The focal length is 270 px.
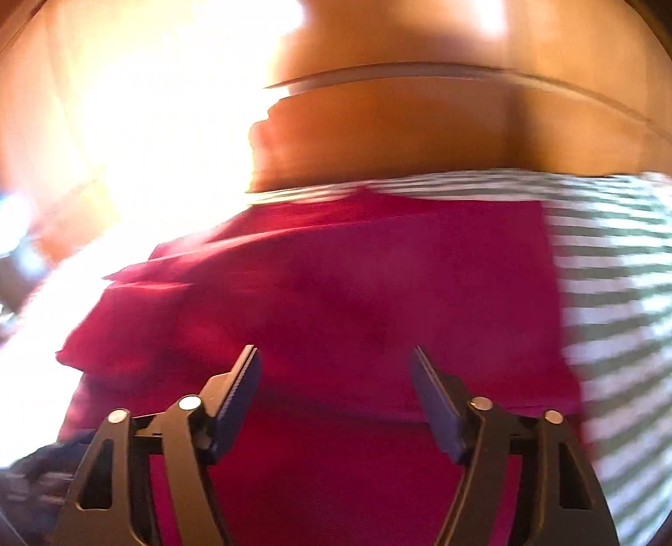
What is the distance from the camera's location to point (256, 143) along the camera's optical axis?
36.5cm

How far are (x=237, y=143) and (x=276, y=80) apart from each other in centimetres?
11.8

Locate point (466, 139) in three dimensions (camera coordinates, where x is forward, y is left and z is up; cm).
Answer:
(32.4, -18.9, 19.8)

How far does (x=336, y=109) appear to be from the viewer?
0.321 meters

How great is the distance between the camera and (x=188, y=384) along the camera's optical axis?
0.148 meters

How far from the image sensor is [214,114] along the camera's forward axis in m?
0.330

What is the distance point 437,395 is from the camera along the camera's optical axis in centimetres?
7.9

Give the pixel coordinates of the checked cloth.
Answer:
[618, 276]

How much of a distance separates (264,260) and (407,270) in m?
0.094

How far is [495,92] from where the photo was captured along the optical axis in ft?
0.863

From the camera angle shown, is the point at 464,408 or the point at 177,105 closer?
the point at 464,408

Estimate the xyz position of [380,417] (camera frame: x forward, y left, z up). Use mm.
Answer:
(125, -24, -75)

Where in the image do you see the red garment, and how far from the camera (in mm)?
(336, 289), 163 mm

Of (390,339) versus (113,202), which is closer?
(390,339)

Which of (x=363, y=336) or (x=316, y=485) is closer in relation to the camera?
(x=316, y=485)

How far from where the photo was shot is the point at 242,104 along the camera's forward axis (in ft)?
1.050

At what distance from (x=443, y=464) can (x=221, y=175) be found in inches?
18.66

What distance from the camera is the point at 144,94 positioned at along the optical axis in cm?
28.7

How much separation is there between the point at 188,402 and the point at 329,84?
373 mm
